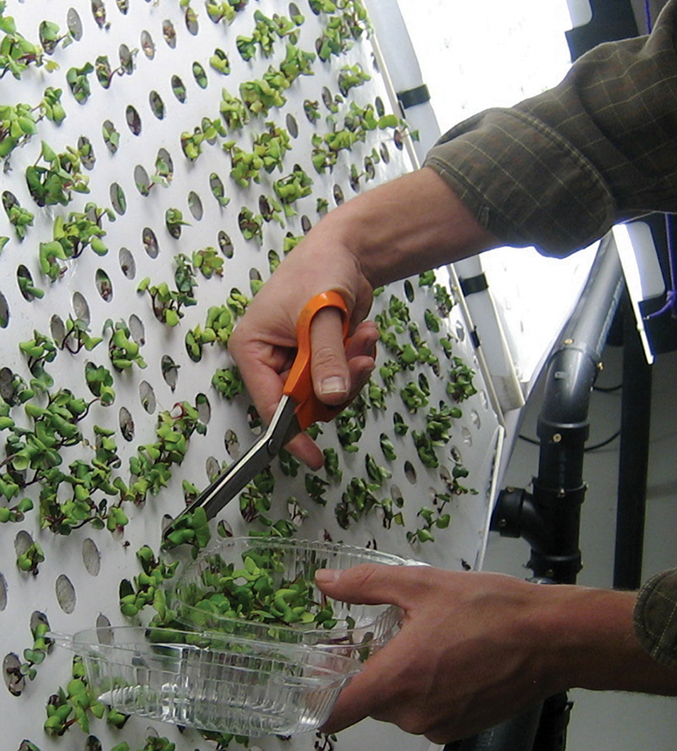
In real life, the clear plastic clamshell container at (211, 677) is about seventeen centimetres long.
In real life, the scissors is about twenty-one centimetres long.
